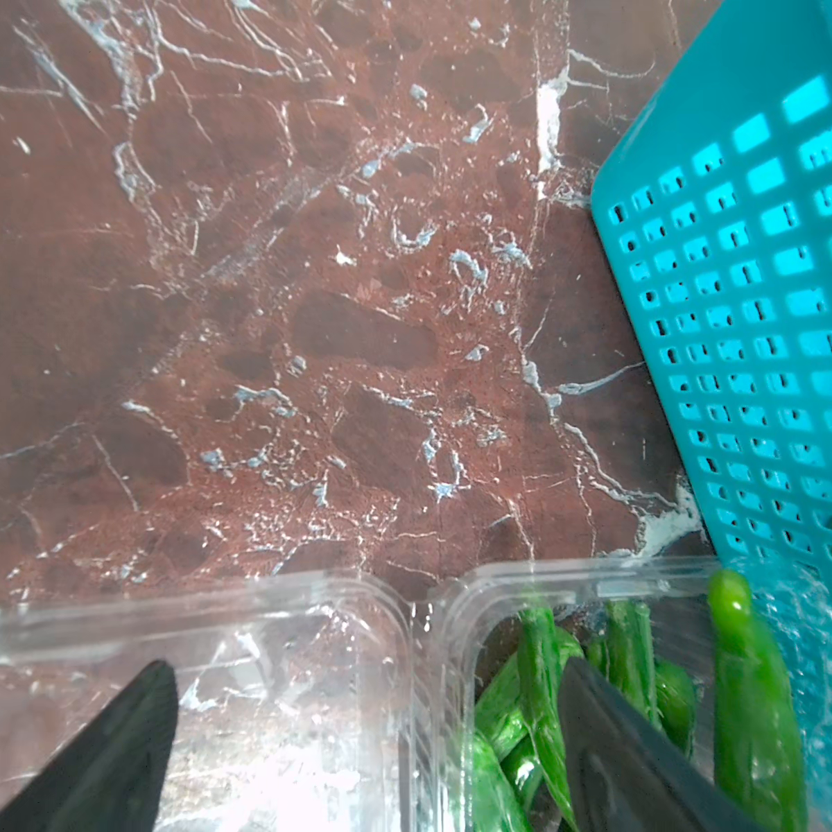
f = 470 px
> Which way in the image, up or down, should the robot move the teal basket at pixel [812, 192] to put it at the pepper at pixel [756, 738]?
Down.
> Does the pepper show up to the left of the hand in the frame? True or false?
False.
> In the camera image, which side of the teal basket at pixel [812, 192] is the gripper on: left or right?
Left.
